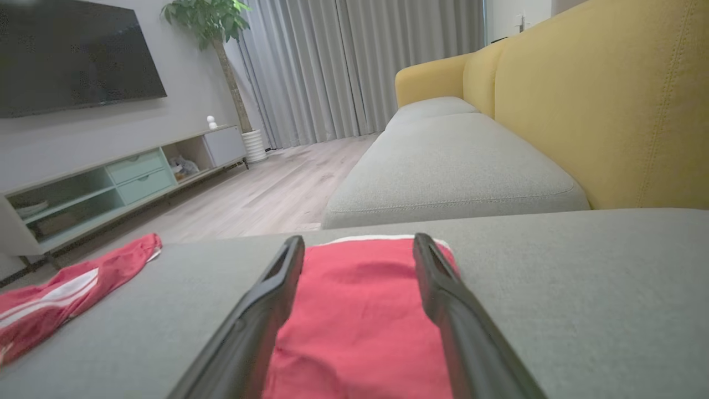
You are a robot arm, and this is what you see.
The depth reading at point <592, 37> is 50.6 cm.
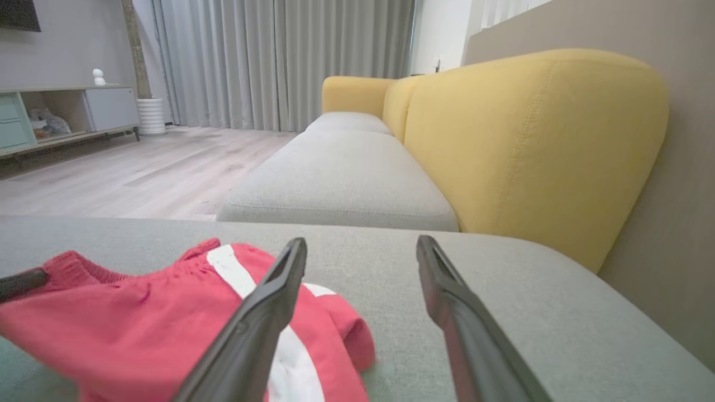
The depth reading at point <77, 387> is 17.6 cm.
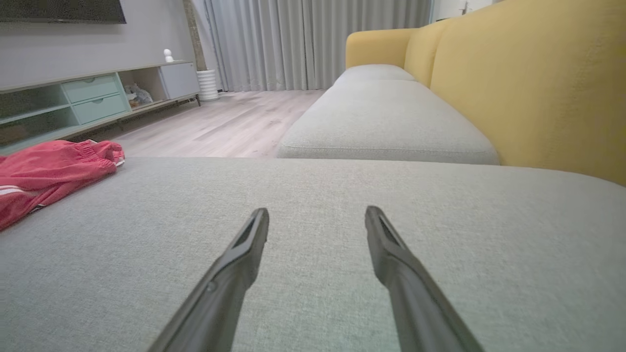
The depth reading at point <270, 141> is 165.9 cm.
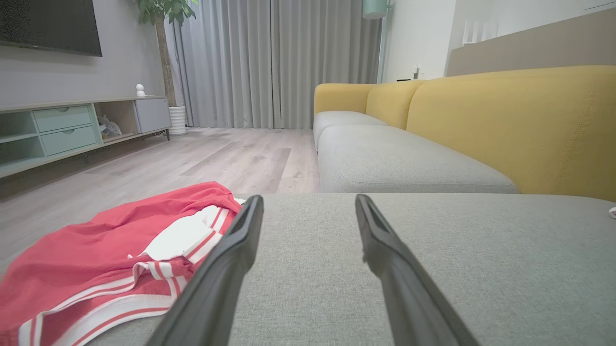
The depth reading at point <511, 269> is 26.5 cm.
